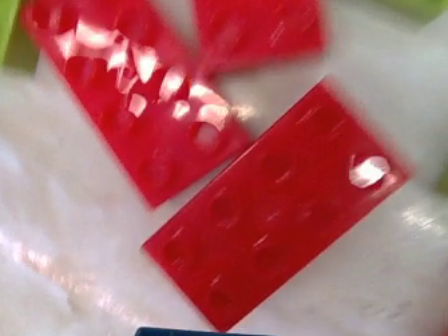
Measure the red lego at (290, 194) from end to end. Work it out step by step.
Real span ~ 6.0 cm
Opposite edges: (184, 291), (364, 129)
Span in pixels = sqrt((364 - 184)**2 + (291 - 129)**2) = 242 px
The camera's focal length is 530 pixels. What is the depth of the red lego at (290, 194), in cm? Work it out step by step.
Depth = focal length * real span / span in pixels = 530 * 6.0 / 242 = 13.1 cm
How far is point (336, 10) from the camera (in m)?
0.142
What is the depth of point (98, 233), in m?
0.160
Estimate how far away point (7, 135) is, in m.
0.163
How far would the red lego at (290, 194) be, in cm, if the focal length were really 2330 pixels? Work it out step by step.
Depth = focal length * real span / span in pixels = 2330 * 6.0 / 242 = 57.8 cm
